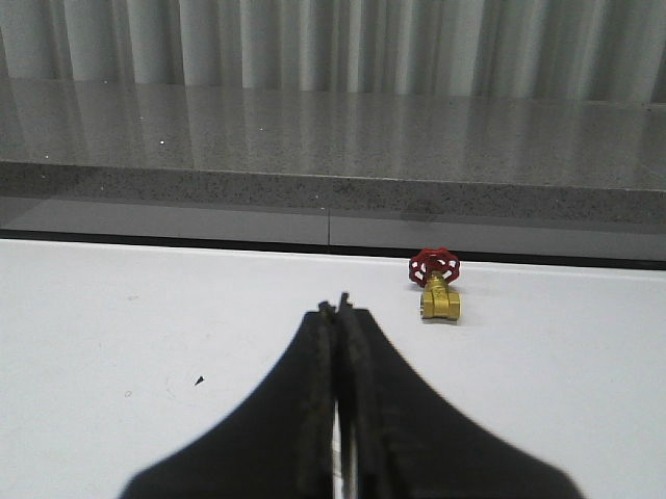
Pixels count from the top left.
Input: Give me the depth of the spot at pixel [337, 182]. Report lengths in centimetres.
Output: 56.9 centimetres
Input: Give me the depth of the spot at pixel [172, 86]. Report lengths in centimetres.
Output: 112.6 centimetres
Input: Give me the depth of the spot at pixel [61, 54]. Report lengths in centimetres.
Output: 113.5 centimetres
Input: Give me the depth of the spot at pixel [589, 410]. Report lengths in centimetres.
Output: 37.6 centimetres
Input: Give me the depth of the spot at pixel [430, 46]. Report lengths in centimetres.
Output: 106.5 centimetres
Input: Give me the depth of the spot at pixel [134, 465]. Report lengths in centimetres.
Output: 32.3 centimetres
